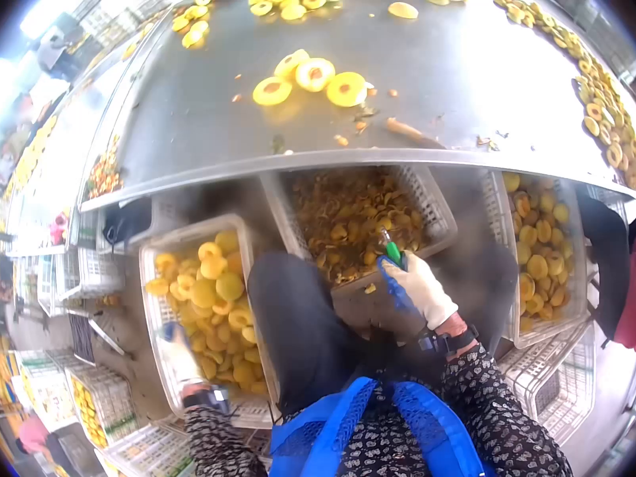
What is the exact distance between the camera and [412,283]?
0.329 m

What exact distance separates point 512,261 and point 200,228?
2.179 feet

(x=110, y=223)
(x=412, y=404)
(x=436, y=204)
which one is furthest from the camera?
(x=110, y=223)

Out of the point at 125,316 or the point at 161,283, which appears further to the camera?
the point at 125,316

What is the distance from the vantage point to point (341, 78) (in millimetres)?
379

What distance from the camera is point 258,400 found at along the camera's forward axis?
58.2 cm

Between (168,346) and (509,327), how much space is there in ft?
2.551

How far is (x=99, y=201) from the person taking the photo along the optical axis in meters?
0.457

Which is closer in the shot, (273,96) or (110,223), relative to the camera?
(273,96)

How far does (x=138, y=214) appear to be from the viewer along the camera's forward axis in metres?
0.692

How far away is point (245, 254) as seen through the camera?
514 mm

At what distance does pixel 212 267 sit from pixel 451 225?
54.1 cm

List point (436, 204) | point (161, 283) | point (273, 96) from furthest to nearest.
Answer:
1. point (161, 283)
2. point (436, 204)
3. point (273, 96)

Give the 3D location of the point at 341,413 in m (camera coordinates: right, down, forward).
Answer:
(0.026, 0.192, 0.217)

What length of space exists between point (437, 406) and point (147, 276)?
73.1 centimetres

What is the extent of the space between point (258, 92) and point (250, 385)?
2.520ft

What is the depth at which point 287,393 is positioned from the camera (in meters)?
0.369

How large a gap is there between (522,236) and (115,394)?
69.29 inches

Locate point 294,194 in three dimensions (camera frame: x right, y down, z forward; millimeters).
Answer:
(-78, -145, 800)

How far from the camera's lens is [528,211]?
0.539 metres

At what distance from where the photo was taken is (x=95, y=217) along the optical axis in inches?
29.22

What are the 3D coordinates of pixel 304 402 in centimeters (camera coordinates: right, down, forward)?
(-2.3, 28.9, 36.2)
